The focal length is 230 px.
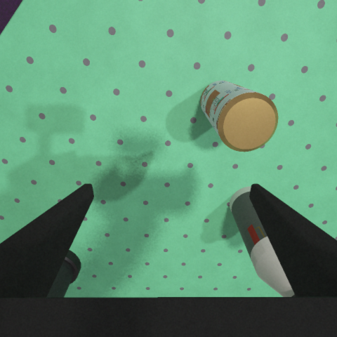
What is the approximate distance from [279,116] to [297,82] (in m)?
0.048

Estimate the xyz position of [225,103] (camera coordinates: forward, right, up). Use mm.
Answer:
(195, 49, 56)

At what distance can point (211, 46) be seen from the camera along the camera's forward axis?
0.289 meters

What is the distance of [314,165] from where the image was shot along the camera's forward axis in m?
0.358

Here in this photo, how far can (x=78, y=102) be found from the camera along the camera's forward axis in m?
0.320

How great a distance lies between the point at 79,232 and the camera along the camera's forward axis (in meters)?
0.418

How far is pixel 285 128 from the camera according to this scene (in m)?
0.333

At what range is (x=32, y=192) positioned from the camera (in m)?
0.383

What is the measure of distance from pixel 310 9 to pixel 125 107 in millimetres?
259

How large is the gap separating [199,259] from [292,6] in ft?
1.381

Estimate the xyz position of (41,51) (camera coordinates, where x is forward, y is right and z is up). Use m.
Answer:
(0.293, -0.160, 0.148)

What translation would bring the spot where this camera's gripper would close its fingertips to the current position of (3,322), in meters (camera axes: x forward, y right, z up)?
(-0.092, -0.037, -0.019)

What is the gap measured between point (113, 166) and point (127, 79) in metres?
0.132

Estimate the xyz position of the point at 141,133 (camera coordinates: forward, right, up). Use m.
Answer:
(0.338, -0.041, 0.051)

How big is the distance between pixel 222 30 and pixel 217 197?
0.244 meters

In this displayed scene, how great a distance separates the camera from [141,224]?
410 mm

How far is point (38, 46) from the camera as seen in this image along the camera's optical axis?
11.46 inches

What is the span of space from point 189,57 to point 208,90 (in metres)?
0.053

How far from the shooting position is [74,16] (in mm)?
277
